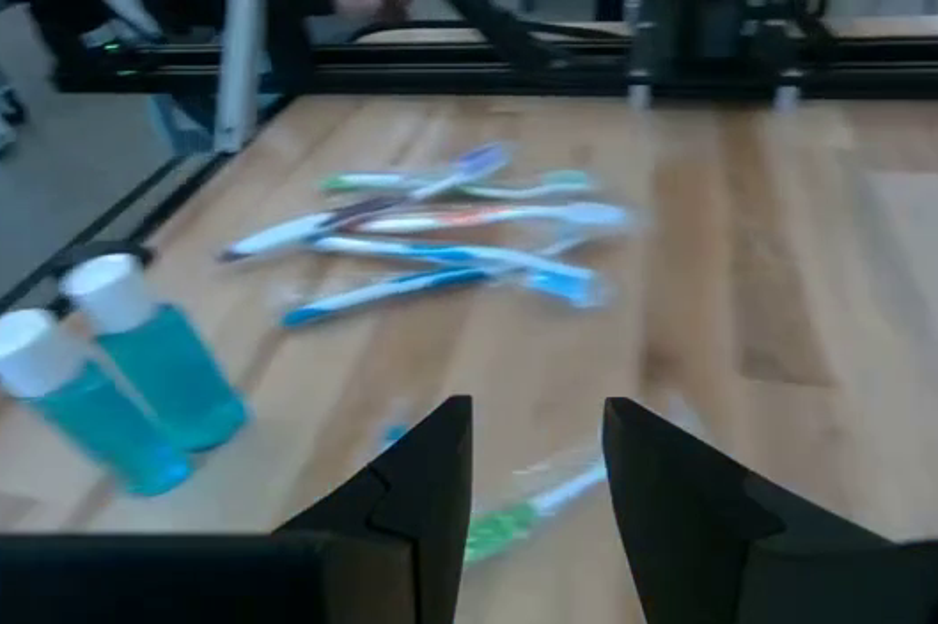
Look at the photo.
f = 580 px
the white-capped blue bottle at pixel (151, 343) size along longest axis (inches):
3.6
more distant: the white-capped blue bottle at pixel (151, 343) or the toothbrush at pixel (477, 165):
toothbrush
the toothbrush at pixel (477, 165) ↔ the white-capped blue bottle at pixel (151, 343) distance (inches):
8.6
